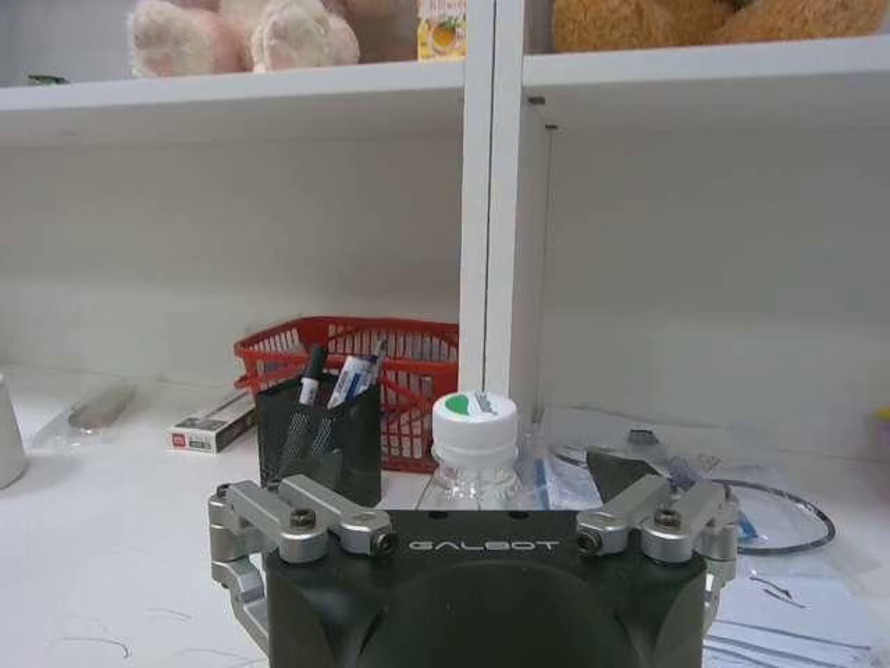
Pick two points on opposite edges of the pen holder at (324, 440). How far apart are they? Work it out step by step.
Physical size ≈ 9.6 cm
Edge pixels: (259, 440), (380, 440)
Size in the image = 380 − 259 = 121 px
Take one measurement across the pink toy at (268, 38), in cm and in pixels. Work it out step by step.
Physical size ≈ 17.8 cm
Edge pixels: (130, 38), (355, 38)
Size in the image = 355 − 130 = 225 px
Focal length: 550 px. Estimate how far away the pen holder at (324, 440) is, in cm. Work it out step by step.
Distance = focal length × physical size ÷ size in the image = 550 × 9.6 ÷ 121 = 43.6 cm
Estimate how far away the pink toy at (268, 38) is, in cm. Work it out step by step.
Distance = focal length × physical size ÷ size in the image = 550 × 17.8 ÷ 225 = 43.5 cm
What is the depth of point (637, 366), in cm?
60.4
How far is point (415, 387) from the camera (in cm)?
49.2
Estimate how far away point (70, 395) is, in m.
0.727
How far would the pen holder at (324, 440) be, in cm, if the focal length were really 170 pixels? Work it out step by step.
Distance = focal length × physical size ÷ size in the image = 170 × 9.6 ÷ 121 = 13.5 cm
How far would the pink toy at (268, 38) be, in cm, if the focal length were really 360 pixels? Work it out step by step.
Distance = focal length × physical size ÷ size in the image = 360 × 17.8 ÷ 225 = 28.5 cm
